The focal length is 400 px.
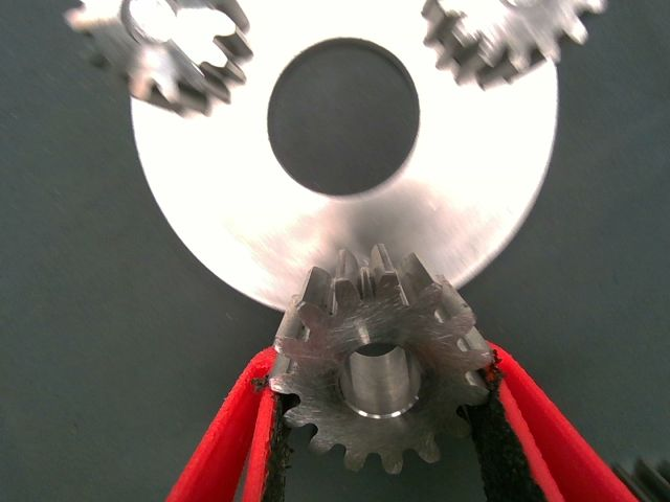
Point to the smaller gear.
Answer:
(378, 378)

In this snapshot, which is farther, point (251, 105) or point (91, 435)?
point (91, 435)

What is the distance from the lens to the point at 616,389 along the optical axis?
15.9 centimetres

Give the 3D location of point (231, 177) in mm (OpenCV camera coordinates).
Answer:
(-37, -23, 136)

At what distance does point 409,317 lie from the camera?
2.78 inches

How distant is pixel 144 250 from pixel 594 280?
169mm

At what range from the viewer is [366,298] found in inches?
2.79

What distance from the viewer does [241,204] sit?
5.43 inches

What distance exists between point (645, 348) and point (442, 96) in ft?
0.416

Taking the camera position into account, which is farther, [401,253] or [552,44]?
[401,253]

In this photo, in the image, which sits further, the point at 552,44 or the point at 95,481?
the point at 95,481

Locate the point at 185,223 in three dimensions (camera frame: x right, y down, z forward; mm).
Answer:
(-54, -8, 139)

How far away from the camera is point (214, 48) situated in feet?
0.340

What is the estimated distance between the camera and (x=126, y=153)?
0.465 ft

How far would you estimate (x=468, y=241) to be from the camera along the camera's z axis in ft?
0.459

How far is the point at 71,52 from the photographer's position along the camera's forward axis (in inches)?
5.38

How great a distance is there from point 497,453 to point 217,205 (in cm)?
11.0
